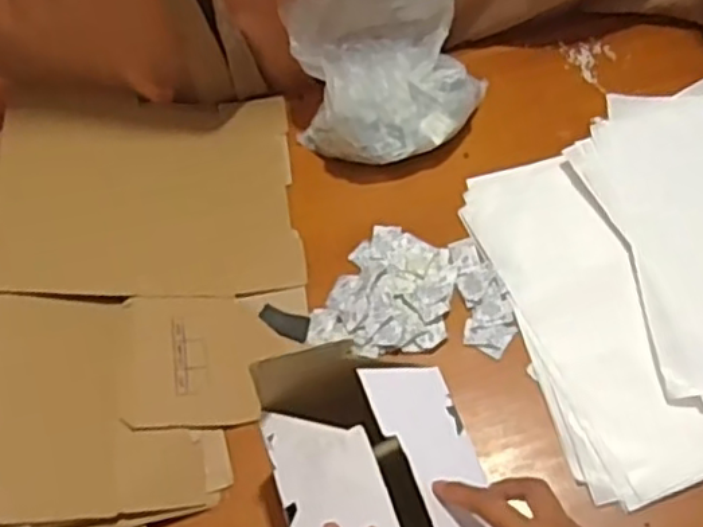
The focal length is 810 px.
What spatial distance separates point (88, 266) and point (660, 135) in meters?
0.622

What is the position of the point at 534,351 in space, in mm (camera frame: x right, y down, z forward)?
(179, 85, 791)

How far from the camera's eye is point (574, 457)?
0.744 meters

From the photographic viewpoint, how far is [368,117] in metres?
0.875

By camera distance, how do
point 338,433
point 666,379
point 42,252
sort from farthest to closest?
point 42,252, point 666,379, point 338,433

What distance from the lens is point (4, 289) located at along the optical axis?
78.8 cm

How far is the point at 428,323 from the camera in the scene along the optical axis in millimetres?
808

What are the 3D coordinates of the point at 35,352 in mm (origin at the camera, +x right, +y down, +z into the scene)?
(-288, 80, 761)

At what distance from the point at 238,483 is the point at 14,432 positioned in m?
0.201

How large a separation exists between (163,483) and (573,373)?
0.396 metres

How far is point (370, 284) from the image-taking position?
0.832 metres

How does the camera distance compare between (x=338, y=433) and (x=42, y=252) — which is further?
(x=42, y=252)

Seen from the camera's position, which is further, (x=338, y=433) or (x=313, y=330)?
(x=313, y=330)

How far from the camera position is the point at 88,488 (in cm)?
72.6

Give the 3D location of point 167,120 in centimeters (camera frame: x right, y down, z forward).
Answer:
(-22.0, -17.4, 97.1)

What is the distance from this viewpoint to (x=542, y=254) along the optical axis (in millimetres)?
845

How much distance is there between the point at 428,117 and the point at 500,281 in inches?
7.94

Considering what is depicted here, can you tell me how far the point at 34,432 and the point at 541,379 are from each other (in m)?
0.461

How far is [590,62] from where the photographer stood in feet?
3.209

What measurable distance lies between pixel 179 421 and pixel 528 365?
13.29 inches

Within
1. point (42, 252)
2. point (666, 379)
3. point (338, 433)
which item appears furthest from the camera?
point (42, 252)

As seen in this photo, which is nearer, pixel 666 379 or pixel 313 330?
pixel 666 379

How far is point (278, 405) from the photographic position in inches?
24.92
